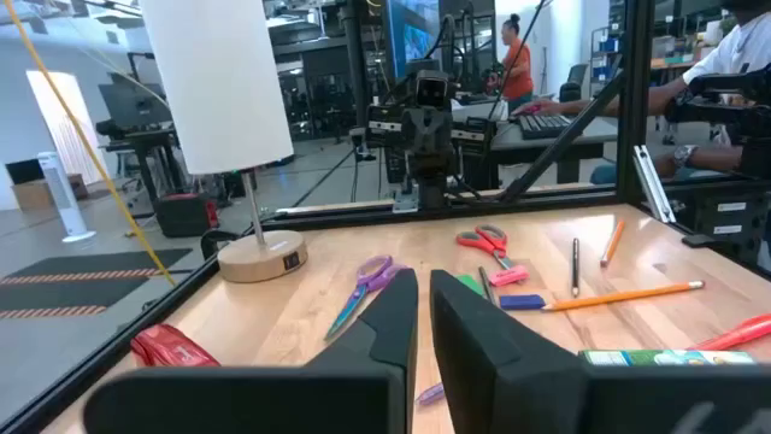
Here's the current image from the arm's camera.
Operator: Suppose a light puff of air blows the purple-teal scissors @ <376, 273> slightly toward the camera's right. Do the purple-teal scissors @ <376, 273> and the blue eraser @ <512, 301> end up further apart or closer together?
a) closer together
b) further apart
Robot: a
Operator: If you cut the photo vertically between the blue eraser @ <512, 301> and the purple-teal scissors @ <376, 273>, would the purple-teal scissors @ <376, 273> be on the right-hand piece?
a) no
b) yes
Robot: a
